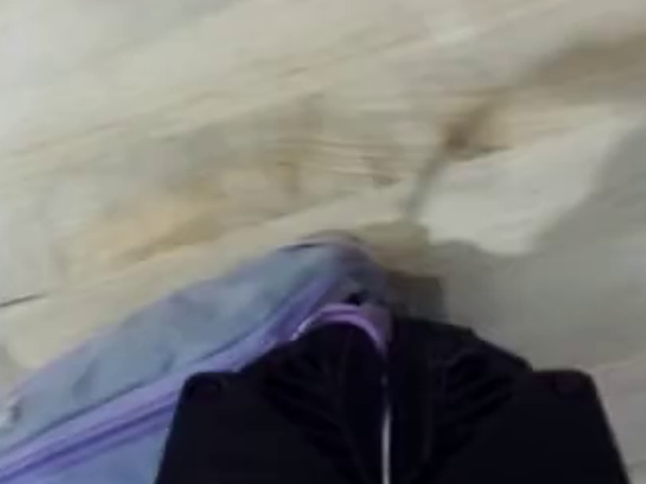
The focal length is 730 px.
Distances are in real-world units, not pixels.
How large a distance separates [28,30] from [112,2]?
1.73 inches

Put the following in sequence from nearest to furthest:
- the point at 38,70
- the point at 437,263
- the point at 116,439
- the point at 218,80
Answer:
1. the point at 116,439
2. the point at 437,263
3. the point at 218,80
4. the point at 38,70

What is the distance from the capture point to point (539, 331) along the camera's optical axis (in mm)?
278

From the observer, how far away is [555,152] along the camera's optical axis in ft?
0.901

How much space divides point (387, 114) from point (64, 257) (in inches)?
6.40

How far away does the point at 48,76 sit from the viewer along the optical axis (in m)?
0.343

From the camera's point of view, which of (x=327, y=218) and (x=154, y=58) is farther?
(x=154, y=58)

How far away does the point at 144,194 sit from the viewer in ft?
1.082

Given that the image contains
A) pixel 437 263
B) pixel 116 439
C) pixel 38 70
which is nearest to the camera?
pixel 116 439

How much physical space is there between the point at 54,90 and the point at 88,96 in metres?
0.018

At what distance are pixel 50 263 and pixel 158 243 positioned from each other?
0.184 feet

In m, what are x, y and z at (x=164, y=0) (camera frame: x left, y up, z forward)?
(0.067, 0.103, 0.324)

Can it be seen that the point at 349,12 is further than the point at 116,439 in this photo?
Yes

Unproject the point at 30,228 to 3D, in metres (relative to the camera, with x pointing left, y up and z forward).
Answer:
(0.134, 0.006, 0.348)

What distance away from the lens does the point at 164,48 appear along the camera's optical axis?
32.5 cm

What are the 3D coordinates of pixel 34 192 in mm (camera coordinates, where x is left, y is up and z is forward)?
(131, 23, 347)

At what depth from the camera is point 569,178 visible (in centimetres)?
27.3

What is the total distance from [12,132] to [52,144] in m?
0.022

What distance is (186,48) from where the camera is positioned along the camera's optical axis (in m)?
0.322

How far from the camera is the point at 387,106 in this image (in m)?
0.295

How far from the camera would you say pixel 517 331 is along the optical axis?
28.1cm

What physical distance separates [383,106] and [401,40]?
0.027 meters

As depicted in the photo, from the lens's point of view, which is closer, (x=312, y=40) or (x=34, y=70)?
(x=312, y=40)
